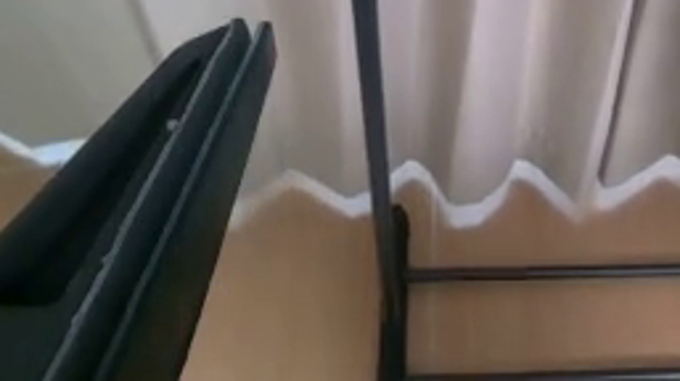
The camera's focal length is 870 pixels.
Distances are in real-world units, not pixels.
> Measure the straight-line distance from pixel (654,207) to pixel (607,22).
0.44 metres
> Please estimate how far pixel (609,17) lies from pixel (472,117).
0.26 metres
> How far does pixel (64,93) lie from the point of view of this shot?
1.41 metres
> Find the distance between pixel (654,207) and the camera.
1.36 metres
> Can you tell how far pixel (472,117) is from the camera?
1.21 metres
